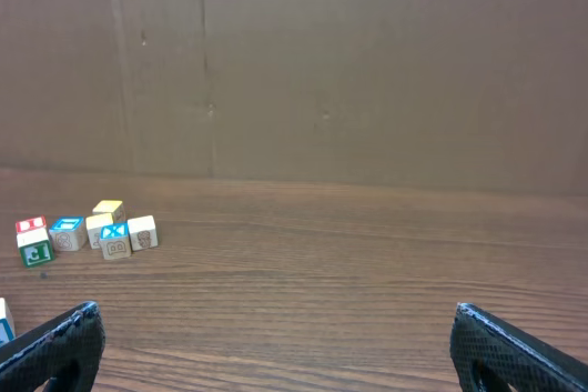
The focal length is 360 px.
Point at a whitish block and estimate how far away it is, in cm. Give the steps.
Pixel: (141, 225)
Opposite edges: (139, 218), (145, 247)
Apparent span = √((145 - 139)² + (247 - 218)²) = 30 px
Physical span ≈ 3.7 cm
Distance = focal length · physical span / apparent span = 360 · 3.7 / 30 = 44.4 cm
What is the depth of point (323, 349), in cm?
31.2
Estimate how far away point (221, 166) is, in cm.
63.3
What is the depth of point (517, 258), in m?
0.44
